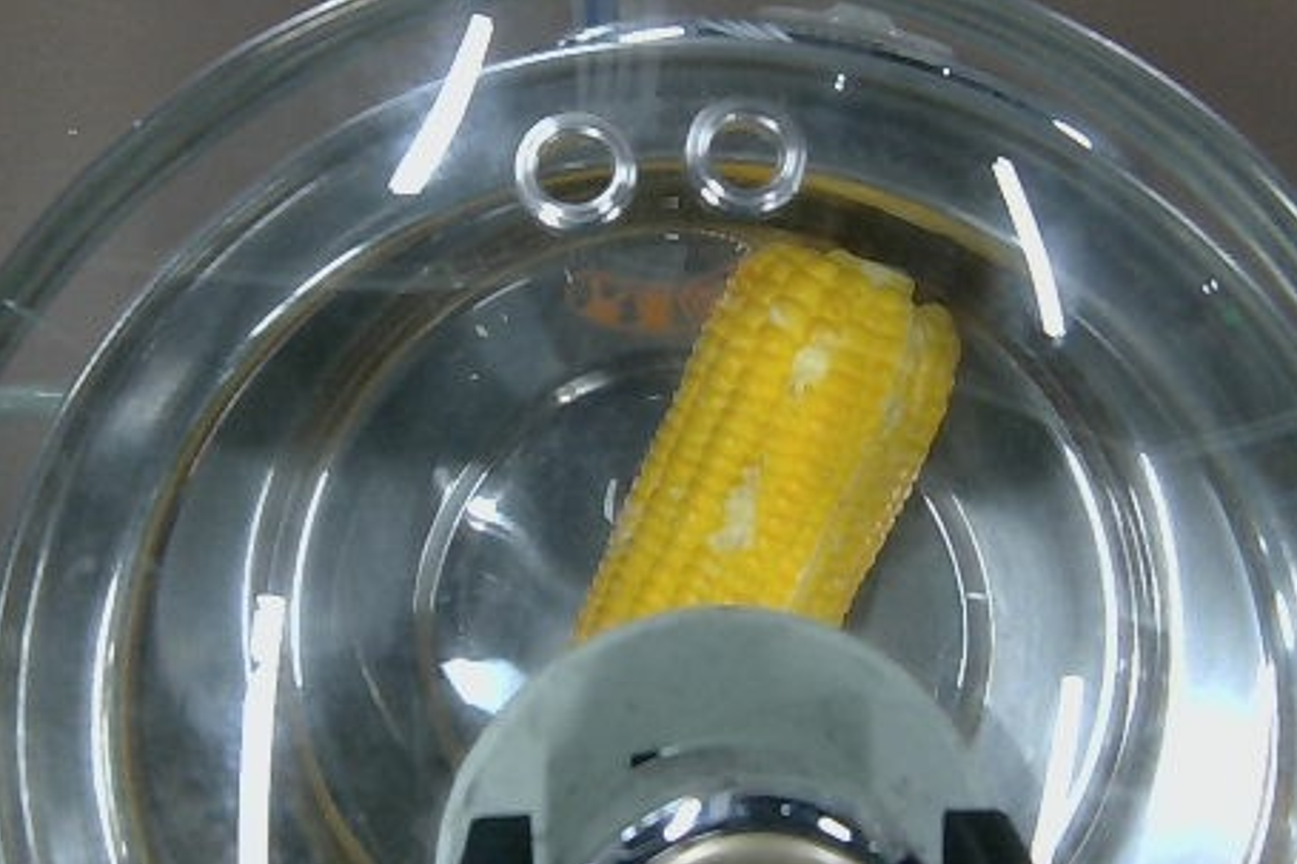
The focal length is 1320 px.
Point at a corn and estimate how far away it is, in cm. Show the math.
Position in the image: (788, 451)
Endpoints: (664, 422), (890, 524)
Apparent span = √((890 − 664)² + (524 − 422)²) = 248 px
Actual span ≈ 4.9 cm
Distance = focal length × actual span / apparent span = 1320 × 4.9 / 248 = 26.1 cm
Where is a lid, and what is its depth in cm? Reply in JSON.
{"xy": [249, 491], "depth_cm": 24.7}
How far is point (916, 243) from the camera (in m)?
0.240
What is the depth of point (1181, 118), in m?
0.217
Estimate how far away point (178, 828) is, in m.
0.241
